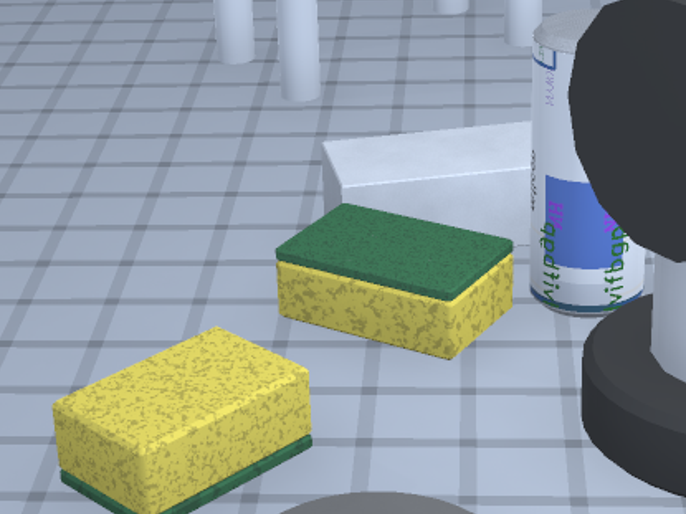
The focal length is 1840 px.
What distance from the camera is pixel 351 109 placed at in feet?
3.630

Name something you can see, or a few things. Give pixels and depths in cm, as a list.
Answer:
- sponge (182, 427): 70.3 cm

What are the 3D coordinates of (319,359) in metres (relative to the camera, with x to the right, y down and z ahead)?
(-0.010, 0.046, 0.826)

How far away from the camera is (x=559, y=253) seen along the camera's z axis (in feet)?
2.757

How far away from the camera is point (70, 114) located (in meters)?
1.116

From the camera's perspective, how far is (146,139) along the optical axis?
3.527 ft

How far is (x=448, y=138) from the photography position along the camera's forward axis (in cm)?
94.6

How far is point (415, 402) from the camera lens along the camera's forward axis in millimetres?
789

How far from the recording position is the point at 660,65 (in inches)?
26.15

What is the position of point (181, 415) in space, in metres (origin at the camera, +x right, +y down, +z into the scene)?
(-0.063, 0.061, 0.711)

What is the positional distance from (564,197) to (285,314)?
0.141m

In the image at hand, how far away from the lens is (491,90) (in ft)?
3.702
